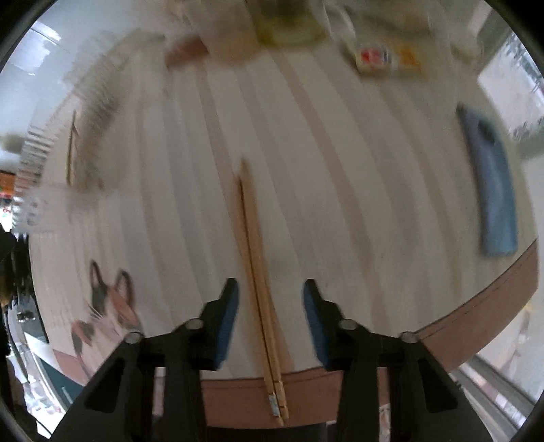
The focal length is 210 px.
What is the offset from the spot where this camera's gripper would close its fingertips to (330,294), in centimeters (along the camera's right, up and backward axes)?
(4.1, -0.7, -0.8)

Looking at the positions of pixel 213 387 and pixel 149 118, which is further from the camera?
pixel 149 118

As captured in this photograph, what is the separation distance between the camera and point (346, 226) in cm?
13.7

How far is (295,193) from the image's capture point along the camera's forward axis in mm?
144

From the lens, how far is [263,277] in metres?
0.146

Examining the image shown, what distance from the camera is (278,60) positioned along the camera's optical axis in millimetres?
149

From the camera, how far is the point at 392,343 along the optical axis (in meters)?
0.066

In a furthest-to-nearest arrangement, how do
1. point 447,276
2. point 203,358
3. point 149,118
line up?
point 149,118, point 447,276, point 203,358

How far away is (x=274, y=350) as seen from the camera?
0.143 meters

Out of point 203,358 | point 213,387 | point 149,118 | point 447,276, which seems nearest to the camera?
point 203,358

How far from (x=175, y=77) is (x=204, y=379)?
31.5 centimetres

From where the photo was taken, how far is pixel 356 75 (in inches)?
5.36

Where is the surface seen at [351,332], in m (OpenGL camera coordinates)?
(0.032, -0.040, -0.072)

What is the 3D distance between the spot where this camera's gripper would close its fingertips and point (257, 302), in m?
0.025

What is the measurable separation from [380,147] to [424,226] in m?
0.068

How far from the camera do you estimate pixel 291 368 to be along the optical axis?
14.0cm

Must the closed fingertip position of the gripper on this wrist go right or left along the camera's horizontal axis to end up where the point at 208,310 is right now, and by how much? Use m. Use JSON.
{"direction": "left", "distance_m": 0.030}

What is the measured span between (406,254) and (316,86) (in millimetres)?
151

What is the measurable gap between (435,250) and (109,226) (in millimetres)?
307

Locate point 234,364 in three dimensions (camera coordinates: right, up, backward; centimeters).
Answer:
(-3.0, -11.1, -14.9)

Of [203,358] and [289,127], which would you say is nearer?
[203,358]

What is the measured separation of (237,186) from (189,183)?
1.72 inches

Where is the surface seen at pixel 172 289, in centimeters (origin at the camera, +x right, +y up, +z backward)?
(-8.4, -4.9, -16.2)

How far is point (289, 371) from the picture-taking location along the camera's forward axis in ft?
0.461

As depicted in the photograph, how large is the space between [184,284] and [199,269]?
0.067 ft

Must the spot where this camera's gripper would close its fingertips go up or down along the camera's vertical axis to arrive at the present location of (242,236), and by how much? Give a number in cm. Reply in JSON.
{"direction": "up", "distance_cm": 3.3}

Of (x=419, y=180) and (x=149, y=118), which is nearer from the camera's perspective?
(x=419, y=180)
